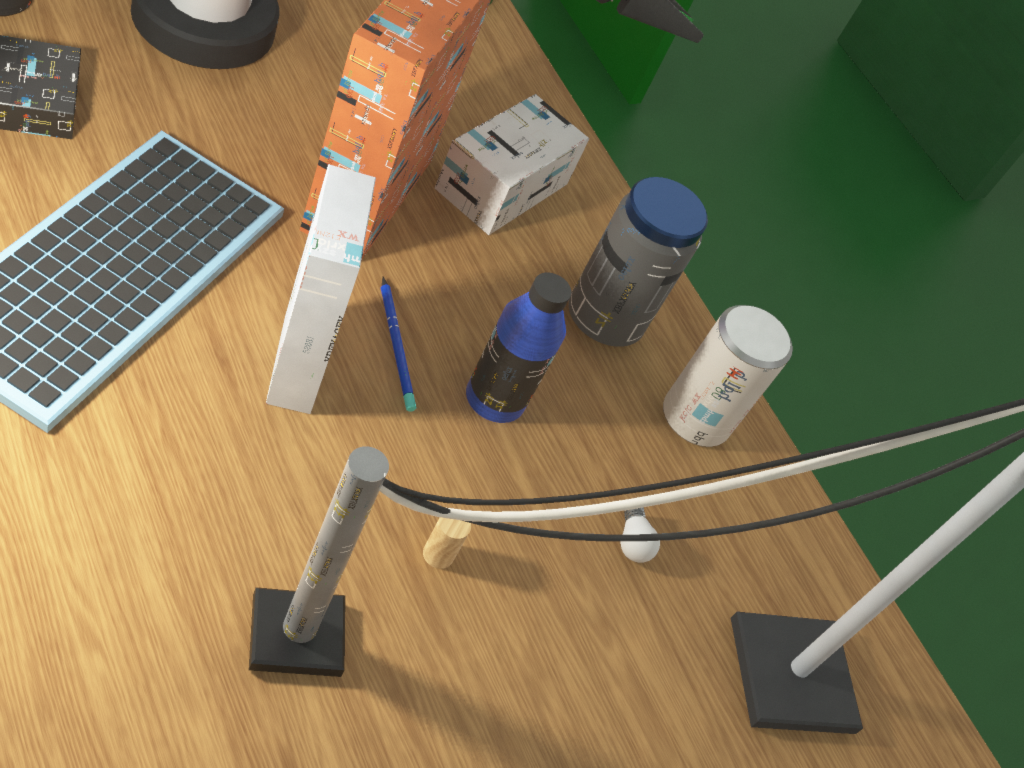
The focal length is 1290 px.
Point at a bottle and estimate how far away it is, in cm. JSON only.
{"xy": [520, 350], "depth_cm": 99.4}
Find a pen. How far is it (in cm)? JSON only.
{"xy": [398, 346], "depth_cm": 107.0}
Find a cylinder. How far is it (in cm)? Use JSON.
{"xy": [445, 542], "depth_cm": 93.5}
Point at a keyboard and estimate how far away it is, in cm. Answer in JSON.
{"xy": [116, 271], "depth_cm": 101.3}
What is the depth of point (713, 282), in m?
2.643
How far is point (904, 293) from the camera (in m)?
2.822
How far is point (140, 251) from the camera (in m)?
1.032
